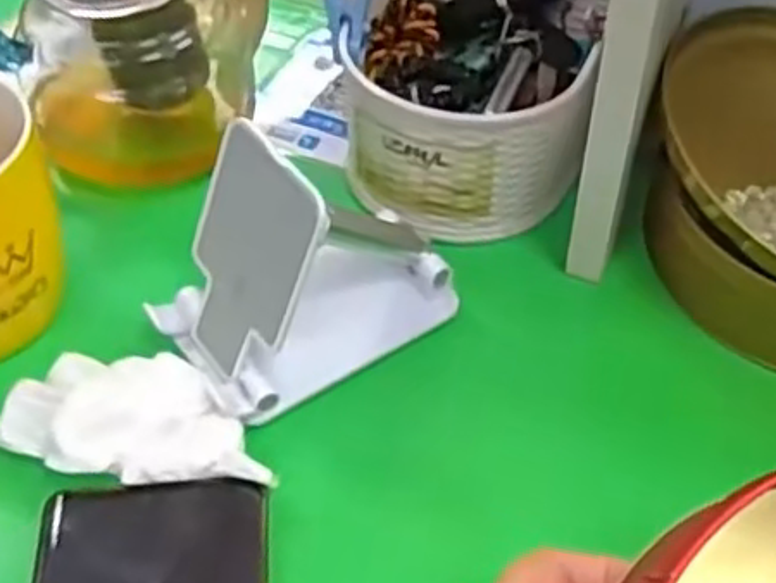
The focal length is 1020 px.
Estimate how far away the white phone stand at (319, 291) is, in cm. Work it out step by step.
Edge pixels: (217, 153), (453, 317)
Real size ≈ 11.1 cm
Size in the image = √((453 − 217)² + (317 − 153)²) = 287 px
Distance = focal length × real size / size in the image = 1020 × 11.1 / 287 = 39.4 cm
